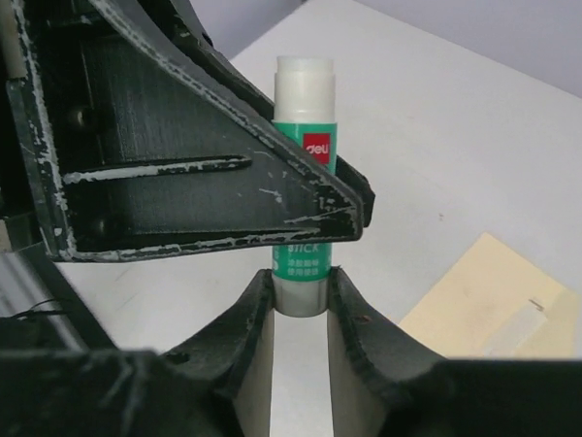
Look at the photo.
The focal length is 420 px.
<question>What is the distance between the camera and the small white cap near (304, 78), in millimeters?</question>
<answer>I'd estimate 115 millimeters.</answer>
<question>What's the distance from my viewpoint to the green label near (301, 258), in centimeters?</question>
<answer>12.7 centimeters.</answer>
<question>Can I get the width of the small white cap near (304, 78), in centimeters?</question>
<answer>Close to 1.7 centimeters.</answer>
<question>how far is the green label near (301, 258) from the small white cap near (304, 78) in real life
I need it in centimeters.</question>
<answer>It comes to 5.2 centimeters.</answer>
